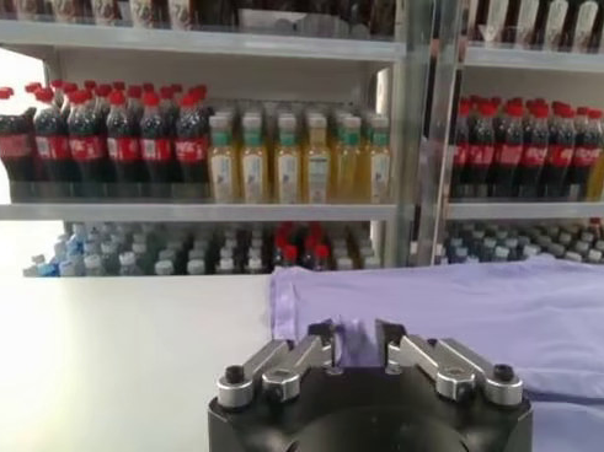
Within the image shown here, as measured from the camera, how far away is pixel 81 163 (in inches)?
35.69

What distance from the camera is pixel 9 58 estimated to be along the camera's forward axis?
112.1cm

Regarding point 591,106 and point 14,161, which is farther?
point 591,106

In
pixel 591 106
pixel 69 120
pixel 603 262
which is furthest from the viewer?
pixel 591 106

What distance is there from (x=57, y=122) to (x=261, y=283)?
2.335 feet

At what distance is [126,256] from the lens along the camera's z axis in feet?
3.219

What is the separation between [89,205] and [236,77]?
21.59 inches

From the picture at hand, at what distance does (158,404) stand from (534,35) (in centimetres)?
108.9

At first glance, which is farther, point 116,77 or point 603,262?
point 116,77

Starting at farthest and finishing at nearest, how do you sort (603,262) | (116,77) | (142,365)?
(116,77) > (603,262) > (142,365)

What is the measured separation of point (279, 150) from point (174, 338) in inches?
25.92

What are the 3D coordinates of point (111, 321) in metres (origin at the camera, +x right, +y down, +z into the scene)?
(-0.161, 0.081, 0.354)

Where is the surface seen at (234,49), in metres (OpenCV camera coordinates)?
(-0.139, -0.367, 0.856)

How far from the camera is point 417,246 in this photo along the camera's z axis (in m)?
0.895

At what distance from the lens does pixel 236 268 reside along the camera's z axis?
1.009 metres

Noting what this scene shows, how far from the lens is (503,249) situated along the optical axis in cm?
103.4

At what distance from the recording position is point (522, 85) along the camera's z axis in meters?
1.249

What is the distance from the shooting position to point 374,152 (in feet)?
3.082

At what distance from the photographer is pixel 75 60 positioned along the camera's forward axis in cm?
116.5

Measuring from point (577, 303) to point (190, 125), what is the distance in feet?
2.582

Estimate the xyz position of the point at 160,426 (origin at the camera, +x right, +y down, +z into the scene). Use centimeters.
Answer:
(-8.5, 12.1, 24.8)

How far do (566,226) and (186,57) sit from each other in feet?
4.209

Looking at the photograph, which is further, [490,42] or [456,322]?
[490,42]
